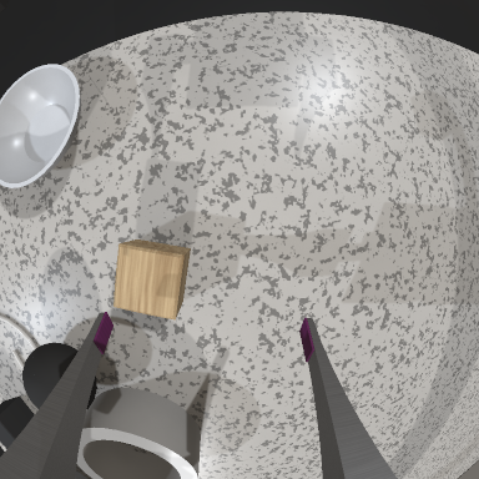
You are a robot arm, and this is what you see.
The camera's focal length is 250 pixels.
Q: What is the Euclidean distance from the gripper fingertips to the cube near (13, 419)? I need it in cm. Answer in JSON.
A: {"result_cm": 24.1}
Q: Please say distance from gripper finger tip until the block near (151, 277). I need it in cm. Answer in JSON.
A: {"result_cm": 3.9}
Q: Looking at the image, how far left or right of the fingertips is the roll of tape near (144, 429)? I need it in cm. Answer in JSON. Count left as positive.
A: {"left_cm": 4.2}
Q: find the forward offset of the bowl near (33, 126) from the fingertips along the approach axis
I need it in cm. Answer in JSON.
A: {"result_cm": 10.3}
